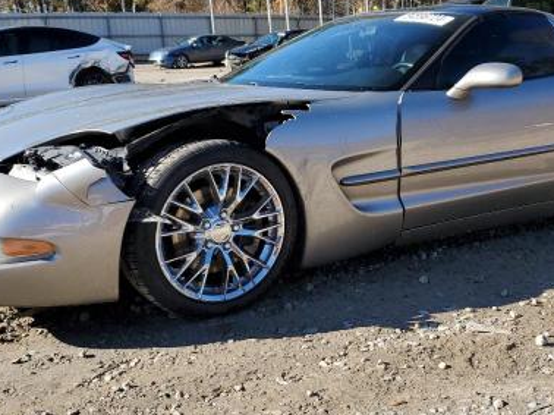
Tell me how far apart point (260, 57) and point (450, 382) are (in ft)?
8.24

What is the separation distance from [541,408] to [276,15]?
132ft

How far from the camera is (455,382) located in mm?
2607

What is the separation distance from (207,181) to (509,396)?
146 cm

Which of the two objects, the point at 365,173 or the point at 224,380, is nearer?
the point at 224,380

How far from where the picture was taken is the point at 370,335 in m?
3.00

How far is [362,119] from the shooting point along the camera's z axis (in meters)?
3.38

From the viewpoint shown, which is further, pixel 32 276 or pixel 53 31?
pixel 53 31

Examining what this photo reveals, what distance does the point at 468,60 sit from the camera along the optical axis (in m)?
3.82

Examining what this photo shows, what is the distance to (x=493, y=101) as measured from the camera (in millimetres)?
3723

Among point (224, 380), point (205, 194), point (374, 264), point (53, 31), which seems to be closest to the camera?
point (224, 380)

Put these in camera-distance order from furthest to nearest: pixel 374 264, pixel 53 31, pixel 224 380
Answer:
pixel 53 31 > pixel 374 264 > pixel 224 380

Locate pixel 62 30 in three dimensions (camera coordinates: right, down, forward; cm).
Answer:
(-349, -289, 1221)

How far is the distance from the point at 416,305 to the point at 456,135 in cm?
88

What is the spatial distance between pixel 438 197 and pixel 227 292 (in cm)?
114

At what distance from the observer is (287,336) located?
9.92 feet

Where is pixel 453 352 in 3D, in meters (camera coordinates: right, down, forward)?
(0.68, 0.56, 2.83)

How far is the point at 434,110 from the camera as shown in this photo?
3546mm

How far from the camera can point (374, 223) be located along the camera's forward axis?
3.44 m

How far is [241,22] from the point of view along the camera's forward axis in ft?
130

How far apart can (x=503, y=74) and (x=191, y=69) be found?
86.8 feet

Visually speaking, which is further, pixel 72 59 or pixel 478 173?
pixel 72 59

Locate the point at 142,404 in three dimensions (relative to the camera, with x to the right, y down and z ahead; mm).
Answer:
(-448, 658, 2535)
